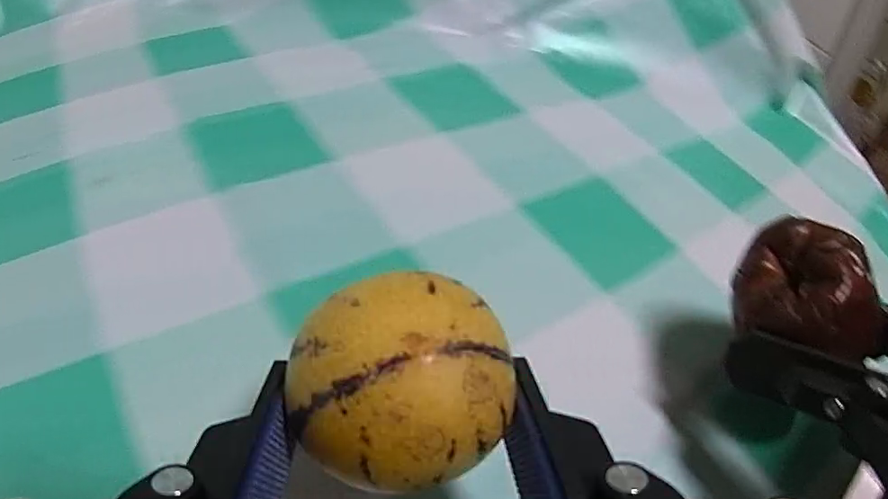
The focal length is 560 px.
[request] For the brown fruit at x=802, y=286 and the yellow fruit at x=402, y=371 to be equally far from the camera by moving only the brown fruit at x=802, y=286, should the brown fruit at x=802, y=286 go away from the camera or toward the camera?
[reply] toward the camera
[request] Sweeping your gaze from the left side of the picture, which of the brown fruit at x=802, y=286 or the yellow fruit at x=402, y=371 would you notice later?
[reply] the brown fruit
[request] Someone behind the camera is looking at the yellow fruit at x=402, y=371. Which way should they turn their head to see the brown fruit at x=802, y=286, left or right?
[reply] right
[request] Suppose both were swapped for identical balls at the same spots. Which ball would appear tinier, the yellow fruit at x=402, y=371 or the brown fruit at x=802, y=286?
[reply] the brown fruit
